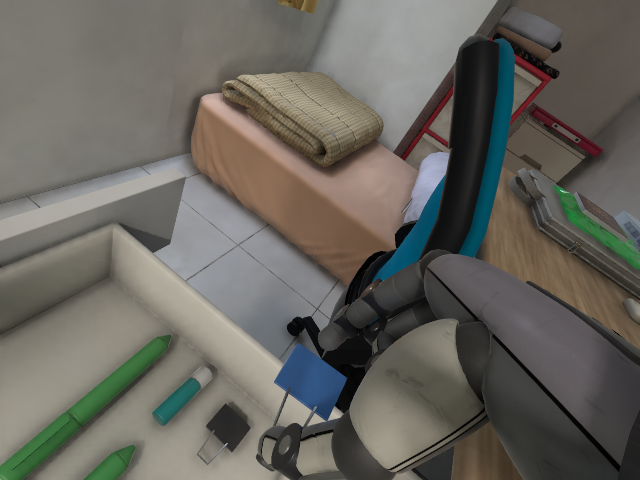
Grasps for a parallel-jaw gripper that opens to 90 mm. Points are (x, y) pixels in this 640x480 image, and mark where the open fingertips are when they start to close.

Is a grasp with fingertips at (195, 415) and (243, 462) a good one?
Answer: Yes

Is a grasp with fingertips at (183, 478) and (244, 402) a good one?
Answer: No

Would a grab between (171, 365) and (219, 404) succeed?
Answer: No

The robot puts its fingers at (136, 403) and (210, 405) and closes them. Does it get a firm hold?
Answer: No

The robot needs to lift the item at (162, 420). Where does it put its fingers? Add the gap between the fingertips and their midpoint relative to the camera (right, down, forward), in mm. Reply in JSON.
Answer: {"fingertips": [[166, 380], [199, 413]], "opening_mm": 36, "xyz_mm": [-108, 124, 252]}

